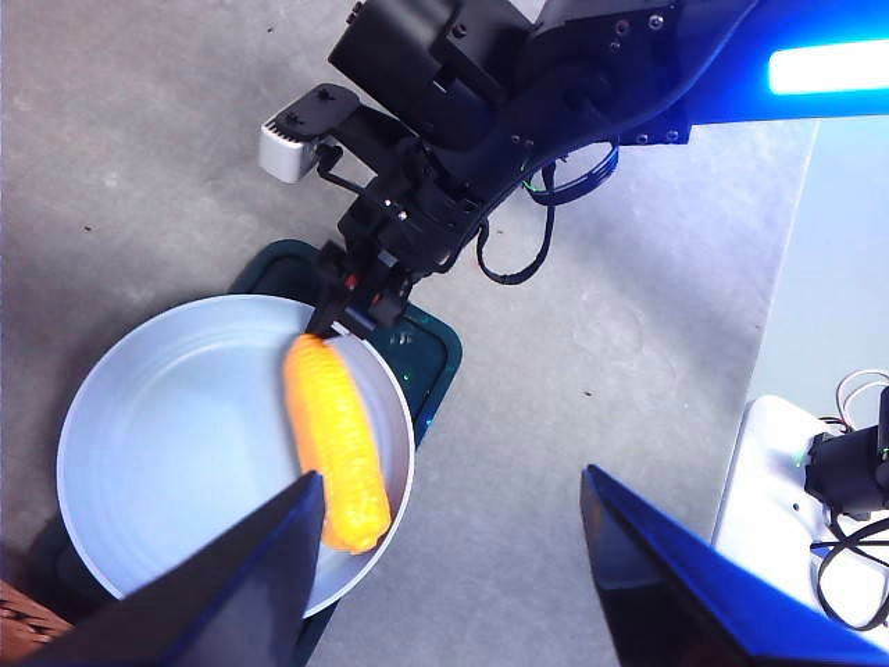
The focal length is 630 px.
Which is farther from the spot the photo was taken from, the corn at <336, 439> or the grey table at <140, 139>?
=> grey table
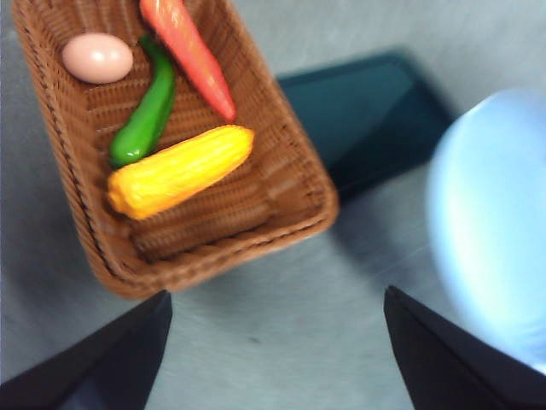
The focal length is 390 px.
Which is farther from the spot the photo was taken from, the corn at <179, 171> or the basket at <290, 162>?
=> basket
